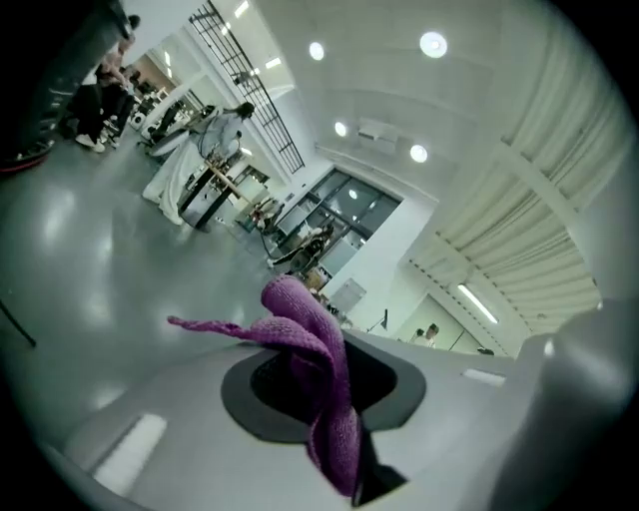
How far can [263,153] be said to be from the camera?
4.46m

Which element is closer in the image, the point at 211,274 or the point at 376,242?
the point at 211,274

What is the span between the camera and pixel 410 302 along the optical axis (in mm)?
3484

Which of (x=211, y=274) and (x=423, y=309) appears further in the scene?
(x=423, y=309)

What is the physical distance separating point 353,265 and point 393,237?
146.1cm

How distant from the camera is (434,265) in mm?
2944

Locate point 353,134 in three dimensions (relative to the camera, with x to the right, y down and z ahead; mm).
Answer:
(1253, -4151, 4243)

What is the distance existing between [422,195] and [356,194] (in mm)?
2281

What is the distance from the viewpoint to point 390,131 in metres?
3.27

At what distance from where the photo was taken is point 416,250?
9.421 ft

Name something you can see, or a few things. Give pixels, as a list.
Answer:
- purple cloth [312,350]

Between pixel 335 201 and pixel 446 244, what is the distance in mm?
4054

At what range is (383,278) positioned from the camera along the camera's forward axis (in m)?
3.86

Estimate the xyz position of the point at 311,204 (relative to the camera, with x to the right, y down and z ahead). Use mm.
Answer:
(-232, -1998, 5611)

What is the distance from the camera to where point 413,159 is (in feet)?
11.39

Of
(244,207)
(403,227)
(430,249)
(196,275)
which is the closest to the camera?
(196,275)

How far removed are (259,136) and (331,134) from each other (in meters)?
2.69

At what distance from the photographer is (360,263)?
416.5 cm
